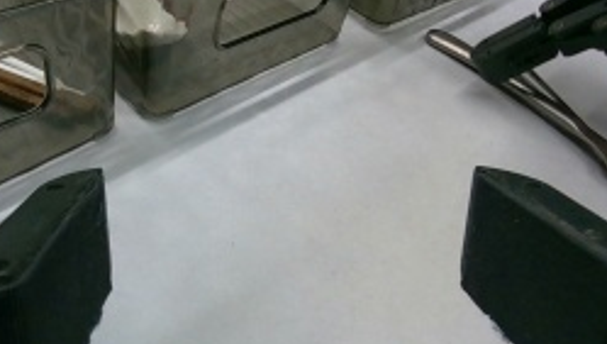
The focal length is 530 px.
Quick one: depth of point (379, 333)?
About 20.4 cm
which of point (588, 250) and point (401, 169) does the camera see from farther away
Point (401, 169)
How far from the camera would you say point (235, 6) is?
About 33.3 cm
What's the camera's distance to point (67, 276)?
About 7.5 cm
